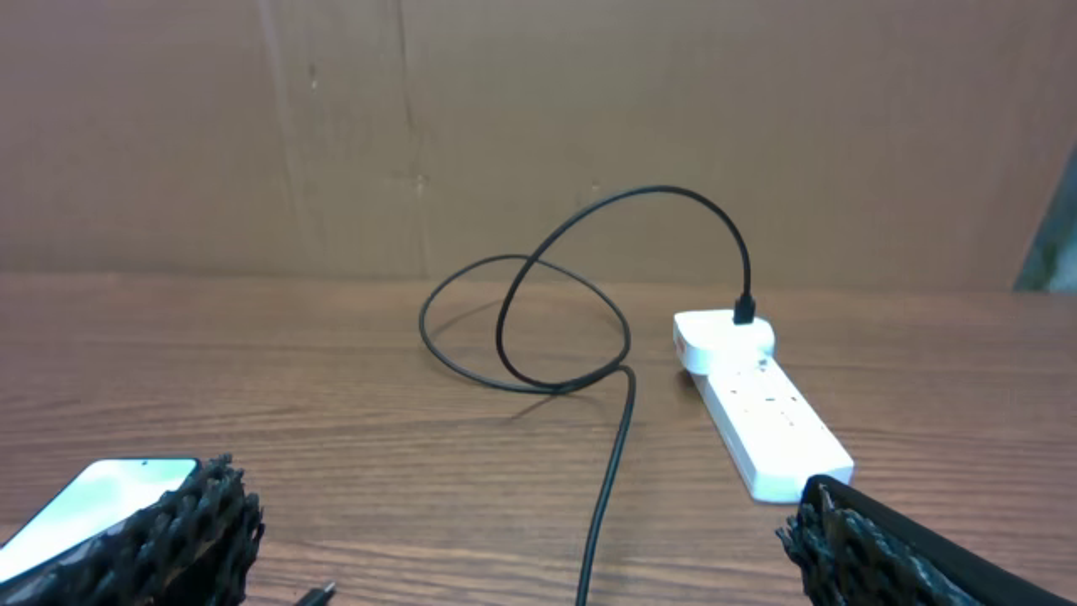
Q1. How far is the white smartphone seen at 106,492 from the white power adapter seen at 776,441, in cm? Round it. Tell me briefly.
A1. About 42 cm apart.

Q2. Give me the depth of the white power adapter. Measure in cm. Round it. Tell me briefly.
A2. That's 34 cm.

